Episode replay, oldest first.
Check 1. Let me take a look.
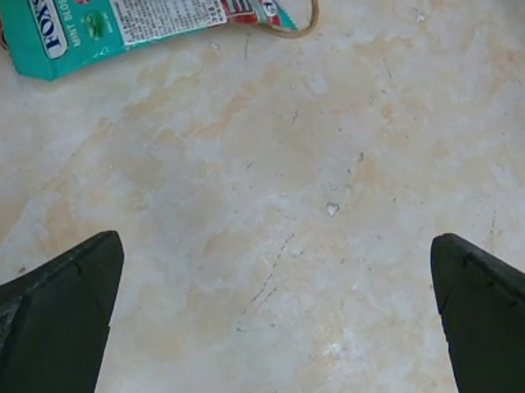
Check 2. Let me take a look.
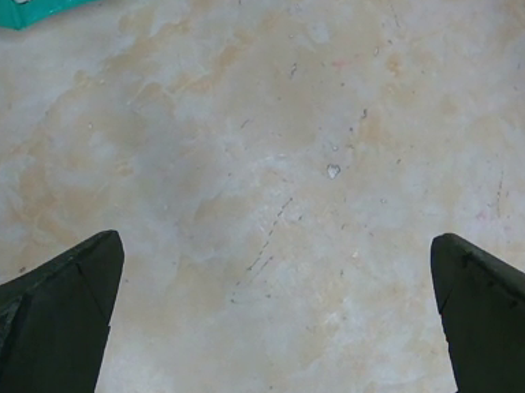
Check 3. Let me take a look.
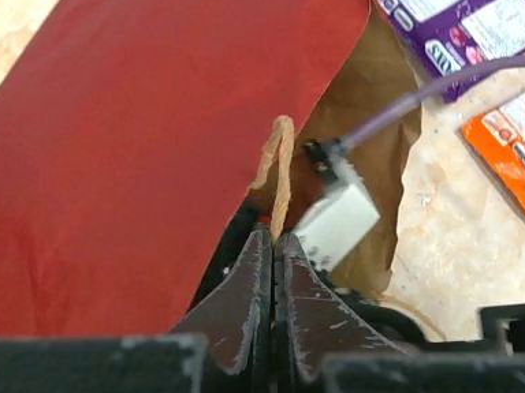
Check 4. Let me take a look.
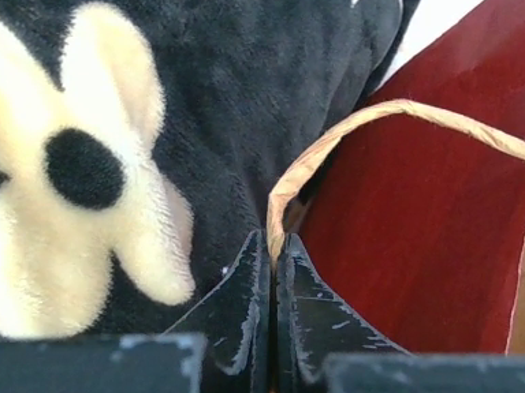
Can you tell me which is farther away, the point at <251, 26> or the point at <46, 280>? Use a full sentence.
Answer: Comparing how far the point at <251, 26> and the point at <46, 280> are from the camera, the farther is the point at <251, 26>.
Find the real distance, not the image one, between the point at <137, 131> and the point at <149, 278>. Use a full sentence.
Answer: As the crow flies, the point at <137, 131> to the point at <149, 278> is 0.048 m.
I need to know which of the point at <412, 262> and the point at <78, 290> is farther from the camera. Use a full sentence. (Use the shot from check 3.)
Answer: Between the point at <412, 262> and the point at <78, 290>, the one lying at greater depth is the point at <412, 262>.
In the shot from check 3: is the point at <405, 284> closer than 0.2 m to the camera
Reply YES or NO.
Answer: NO
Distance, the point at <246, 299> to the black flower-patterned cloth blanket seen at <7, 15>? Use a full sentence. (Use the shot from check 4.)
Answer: Between the point at <246, 299> and the black flower-patterned cloth blanket seen at <7, 15>, the distance is 0.091 m.
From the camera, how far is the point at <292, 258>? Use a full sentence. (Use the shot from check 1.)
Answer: The picture puts the point at <292, 258> at a depth of 0.332 m.
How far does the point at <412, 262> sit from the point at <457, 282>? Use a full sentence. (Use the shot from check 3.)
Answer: The point at <457, 282> and the point at <412, 262> sit about 0.038 m from each other.
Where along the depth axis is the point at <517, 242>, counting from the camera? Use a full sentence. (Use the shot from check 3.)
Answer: The distance from the camera to the point at <517, 242> is 0.423 m.
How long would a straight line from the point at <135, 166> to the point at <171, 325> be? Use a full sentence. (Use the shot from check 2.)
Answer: The vector from the point at <135, 166> to the point at <171, 325> has a length of 0.086 m.
